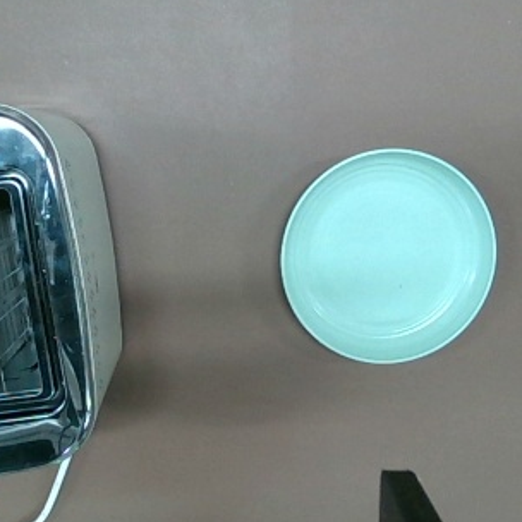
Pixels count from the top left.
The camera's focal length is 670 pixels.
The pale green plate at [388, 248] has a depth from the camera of 62.1 centimeters.
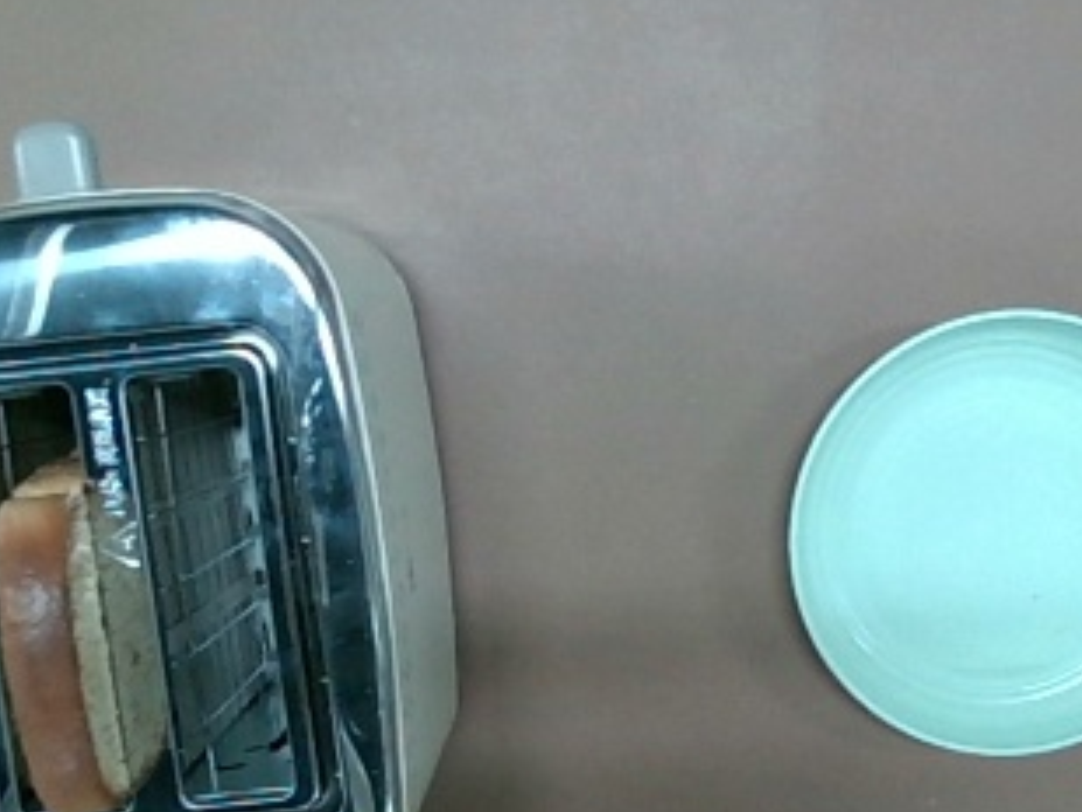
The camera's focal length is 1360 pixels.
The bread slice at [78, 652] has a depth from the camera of 38.9 centimeters.
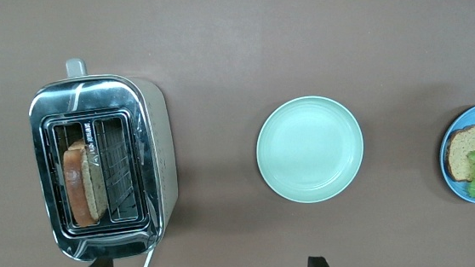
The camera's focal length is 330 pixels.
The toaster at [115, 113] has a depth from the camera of 42.0 centimeters.
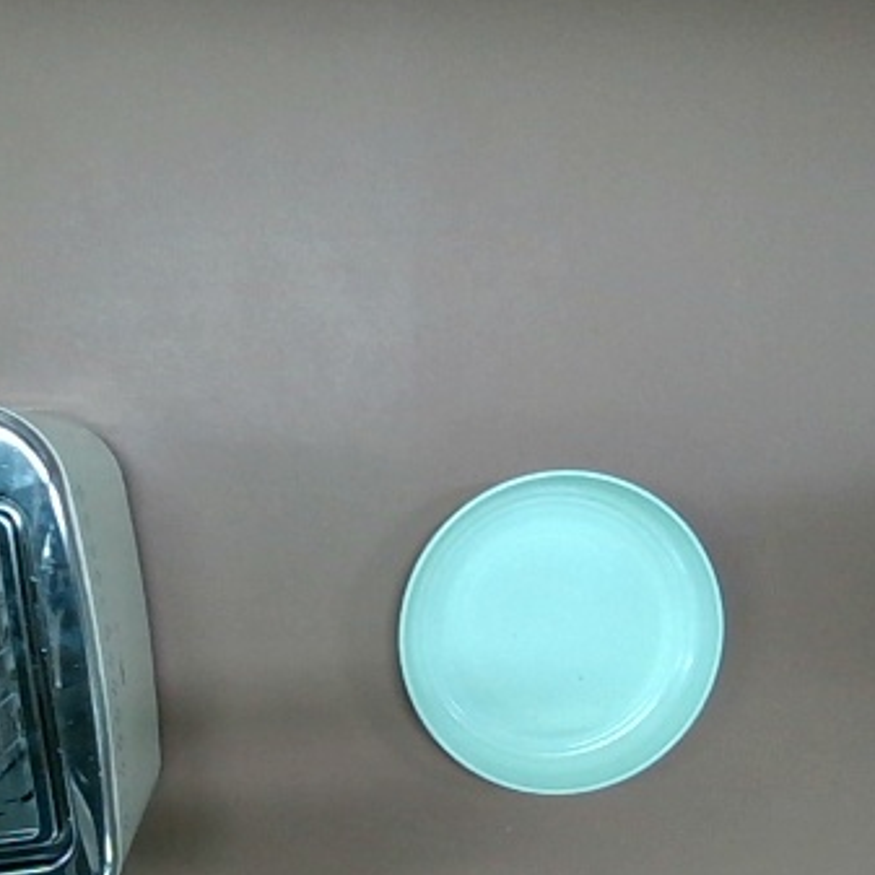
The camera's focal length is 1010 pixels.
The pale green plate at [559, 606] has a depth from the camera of 62.4 centimeters.
